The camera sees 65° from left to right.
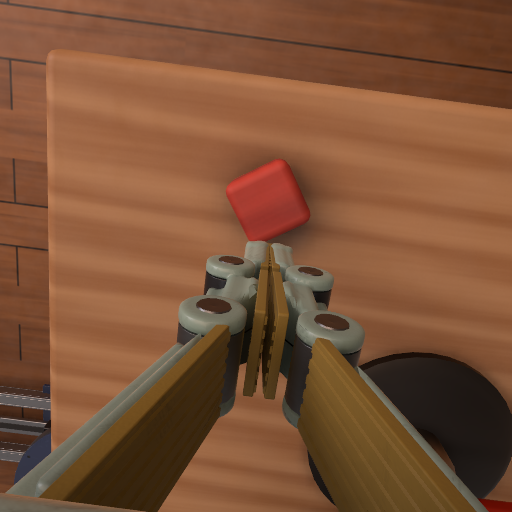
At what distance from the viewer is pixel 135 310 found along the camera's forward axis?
388mm

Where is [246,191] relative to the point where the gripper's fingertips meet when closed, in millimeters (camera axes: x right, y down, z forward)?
(-12, -64, 111)

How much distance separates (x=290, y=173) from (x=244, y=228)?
5.6cm

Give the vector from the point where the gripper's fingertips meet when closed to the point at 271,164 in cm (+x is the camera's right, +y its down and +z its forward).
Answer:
(0.7, -8.4, 10.9)

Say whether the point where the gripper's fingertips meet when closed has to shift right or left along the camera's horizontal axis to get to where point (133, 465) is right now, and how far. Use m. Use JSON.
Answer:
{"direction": "left", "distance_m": 0.027}

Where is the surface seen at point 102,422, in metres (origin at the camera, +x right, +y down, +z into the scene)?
(-0.027, 0.029, 0.071)

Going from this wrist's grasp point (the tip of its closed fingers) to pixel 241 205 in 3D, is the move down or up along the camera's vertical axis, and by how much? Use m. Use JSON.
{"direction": "up", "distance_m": 0.053}

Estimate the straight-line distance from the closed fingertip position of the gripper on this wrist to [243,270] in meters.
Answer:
0.039

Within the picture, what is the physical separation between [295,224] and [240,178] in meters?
0.056

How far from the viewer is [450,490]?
0.067 m

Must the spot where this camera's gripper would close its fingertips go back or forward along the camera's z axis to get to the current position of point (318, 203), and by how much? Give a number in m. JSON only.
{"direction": "forward", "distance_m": 0.157}

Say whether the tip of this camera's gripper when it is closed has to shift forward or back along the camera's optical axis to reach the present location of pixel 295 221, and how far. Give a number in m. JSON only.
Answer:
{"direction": "forward", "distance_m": 0.116}

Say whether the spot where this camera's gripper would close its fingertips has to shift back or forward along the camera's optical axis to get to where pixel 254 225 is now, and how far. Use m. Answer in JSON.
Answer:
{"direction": "forward", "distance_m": 0.118}

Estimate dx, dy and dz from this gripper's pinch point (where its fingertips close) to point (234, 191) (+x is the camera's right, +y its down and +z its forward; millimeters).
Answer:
(-21, -64, 111)

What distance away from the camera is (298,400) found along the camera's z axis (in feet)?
0.402

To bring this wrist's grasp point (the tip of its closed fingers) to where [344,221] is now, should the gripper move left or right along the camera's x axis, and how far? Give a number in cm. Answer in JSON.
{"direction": "right", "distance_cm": 7.5}

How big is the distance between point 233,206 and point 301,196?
0.054 meters

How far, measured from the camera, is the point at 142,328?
15.49 inches

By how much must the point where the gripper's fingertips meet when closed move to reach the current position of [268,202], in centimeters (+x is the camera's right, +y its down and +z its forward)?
(0.5, -5.6, 11.2)

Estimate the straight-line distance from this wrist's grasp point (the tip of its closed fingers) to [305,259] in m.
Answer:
0.176
